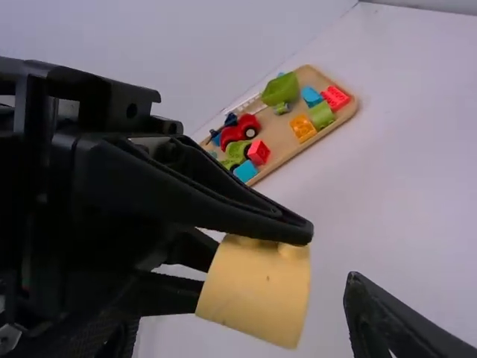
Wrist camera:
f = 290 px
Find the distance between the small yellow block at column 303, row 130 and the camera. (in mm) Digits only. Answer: 473
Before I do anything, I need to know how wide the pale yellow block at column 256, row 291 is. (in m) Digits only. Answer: 0.031
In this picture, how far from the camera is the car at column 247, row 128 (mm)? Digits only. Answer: 590
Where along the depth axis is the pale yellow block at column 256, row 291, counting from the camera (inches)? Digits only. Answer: 3.5
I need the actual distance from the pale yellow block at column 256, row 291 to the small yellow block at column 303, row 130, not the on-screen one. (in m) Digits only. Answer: 0.413
